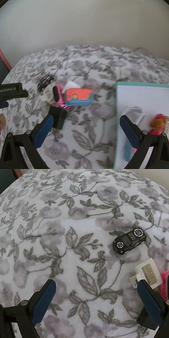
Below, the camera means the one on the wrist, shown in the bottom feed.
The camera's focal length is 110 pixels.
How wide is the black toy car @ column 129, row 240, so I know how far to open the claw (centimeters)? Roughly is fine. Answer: ~3cm
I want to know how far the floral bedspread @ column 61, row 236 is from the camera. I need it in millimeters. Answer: ~217mm
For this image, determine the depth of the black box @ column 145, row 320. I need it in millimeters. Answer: ~135mm
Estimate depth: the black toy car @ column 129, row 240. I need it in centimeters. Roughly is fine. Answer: ~19cm
